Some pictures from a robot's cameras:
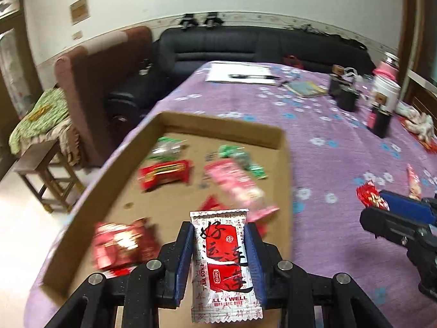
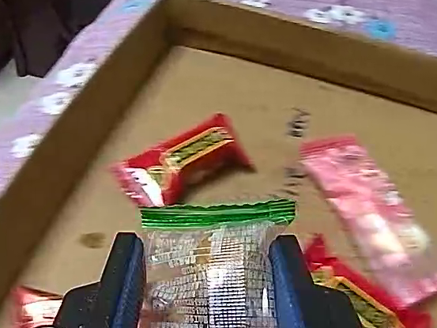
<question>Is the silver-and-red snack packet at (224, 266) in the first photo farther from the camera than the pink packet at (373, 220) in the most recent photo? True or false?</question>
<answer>false</answer>
